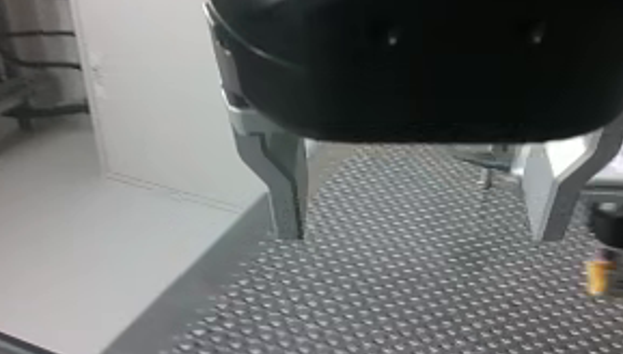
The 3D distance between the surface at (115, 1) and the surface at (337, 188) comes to 1.19 m.
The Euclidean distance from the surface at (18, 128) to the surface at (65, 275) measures 0.87 m.
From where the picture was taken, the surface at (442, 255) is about 0.73 m away.
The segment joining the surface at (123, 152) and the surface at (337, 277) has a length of 1.51 m.
